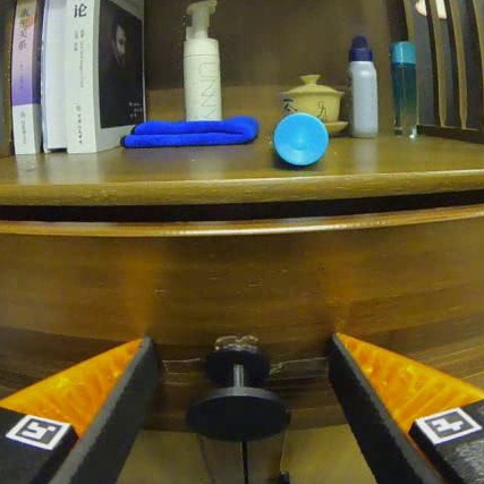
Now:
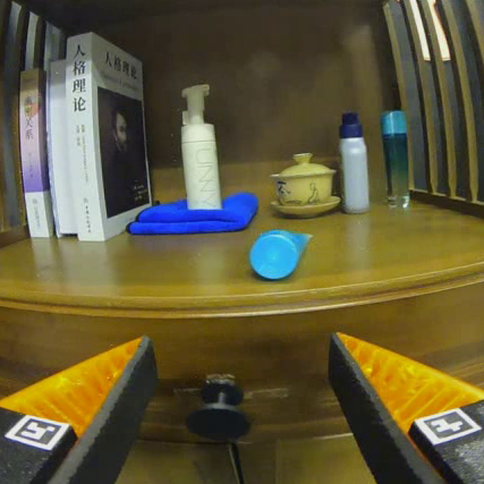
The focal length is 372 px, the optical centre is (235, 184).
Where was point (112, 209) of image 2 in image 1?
[106, 120]
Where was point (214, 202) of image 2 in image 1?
[216, 116]
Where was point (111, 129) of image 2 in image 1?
[111, 40]
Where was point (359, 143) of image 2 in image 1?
[369, 66]
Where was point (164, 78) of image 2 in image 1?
[166, 5]
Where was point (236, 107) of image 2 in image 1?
[239, 36]
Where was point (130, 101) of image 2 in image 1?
[131, 18]
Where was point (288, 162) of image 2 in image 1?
[293, 84]
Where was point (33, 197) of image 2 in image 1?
[21, 111]
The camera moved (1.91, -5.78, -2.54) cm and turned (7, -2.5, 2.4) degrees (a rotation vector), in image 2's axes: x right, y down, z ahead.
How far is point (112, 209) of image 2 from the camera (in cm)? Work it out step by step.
In image 1: (106, 120)
Lens distortion: too large to triangulate
Depth ~ 42.8 cm
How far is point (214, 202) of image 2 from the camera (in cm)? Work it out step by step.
In image 1: (216, 116)
Lens distortion: too large to triangulate
Depth ~ 47.6 cm
